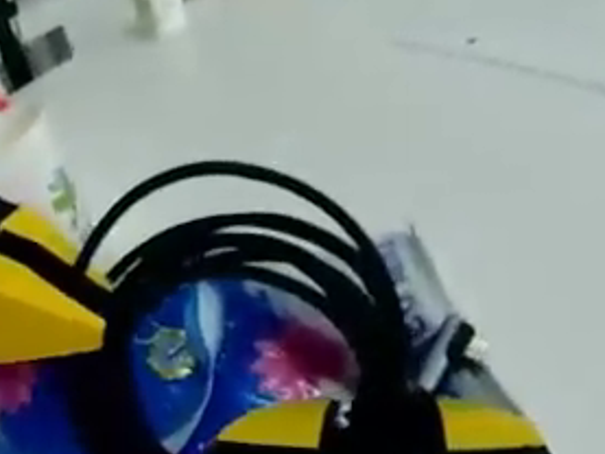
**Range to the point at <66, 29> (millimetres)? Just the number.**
1608

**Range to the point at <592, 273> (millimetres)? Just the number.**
156

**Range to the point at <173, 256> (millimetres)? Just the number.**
148

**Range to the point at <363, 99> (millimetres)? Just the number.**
292

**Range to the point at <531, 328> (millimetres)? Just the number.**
147

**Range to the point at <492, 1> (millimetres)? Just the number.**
406

